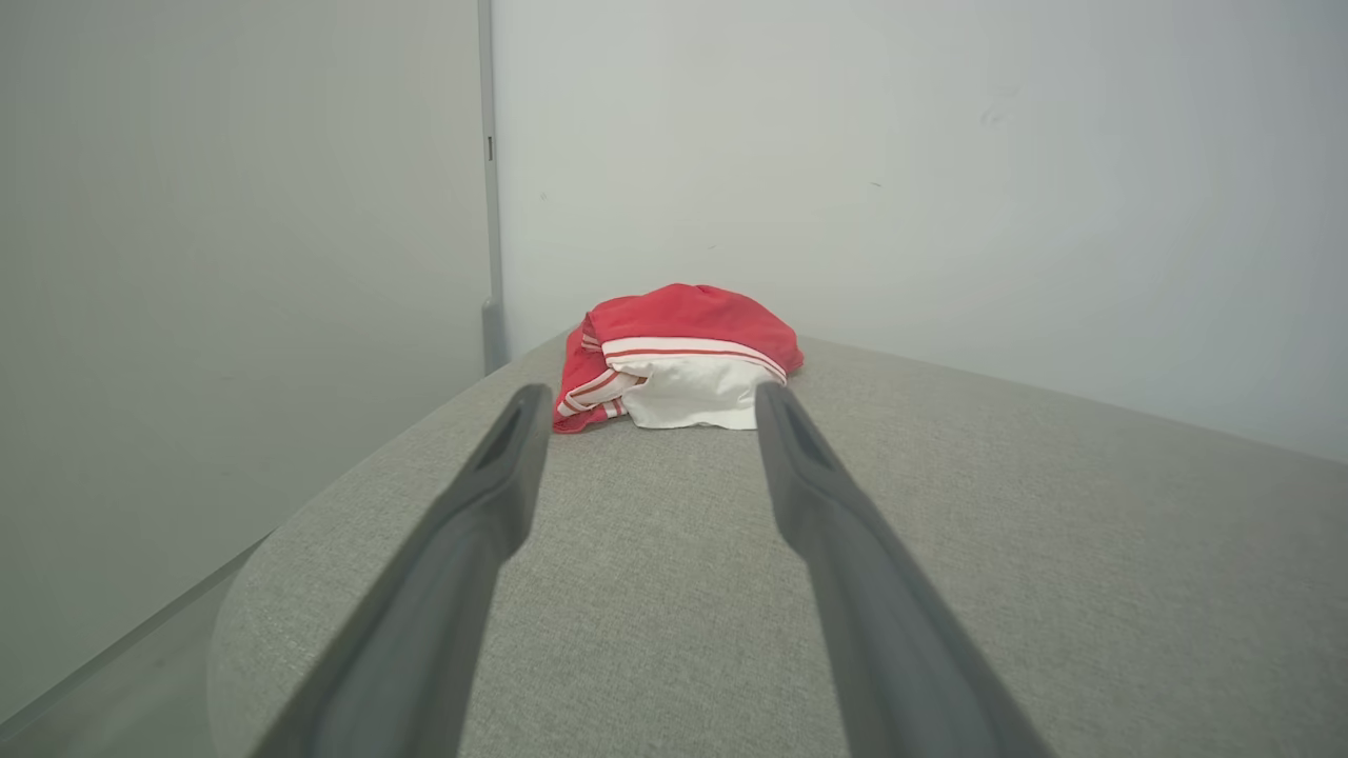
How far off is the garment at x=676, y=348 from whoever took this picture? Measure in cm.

38.0 cm

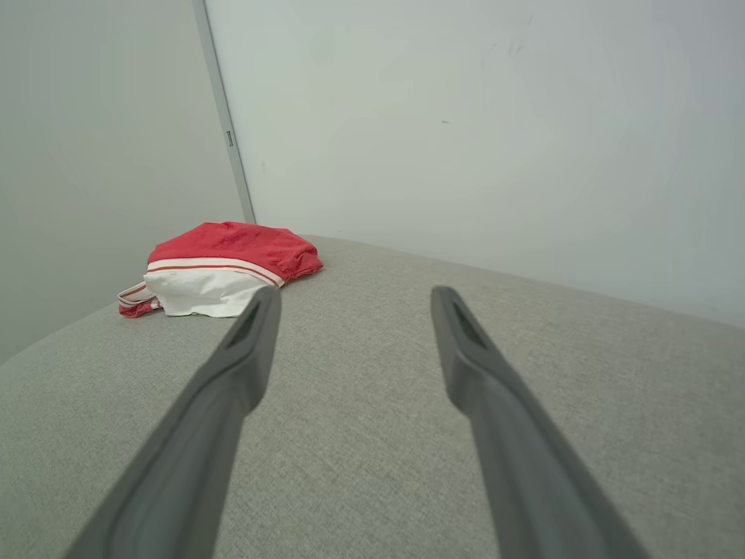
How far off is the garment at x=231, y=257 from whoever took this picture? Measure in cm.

44.5 cm

